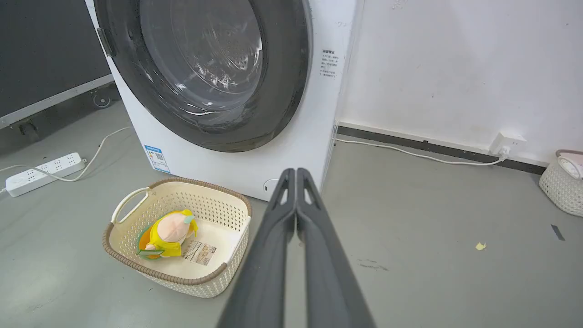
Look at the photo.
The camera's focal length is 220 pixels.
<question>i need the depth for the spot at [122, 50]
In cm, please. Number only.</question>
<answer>50</answer>
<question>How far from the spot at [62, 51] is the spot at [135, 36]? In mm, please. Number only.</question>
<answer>827</answer>
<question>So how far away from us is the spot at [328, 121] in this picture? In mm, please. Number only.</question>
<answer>478</answer>
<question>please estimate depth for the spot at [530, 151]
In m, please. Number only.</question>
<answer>0.87</answer>
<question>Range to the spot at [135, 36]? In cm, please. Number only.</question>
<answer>50</answer>
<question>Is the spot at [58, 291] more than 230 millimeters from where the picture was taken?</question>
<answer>yep</answer>
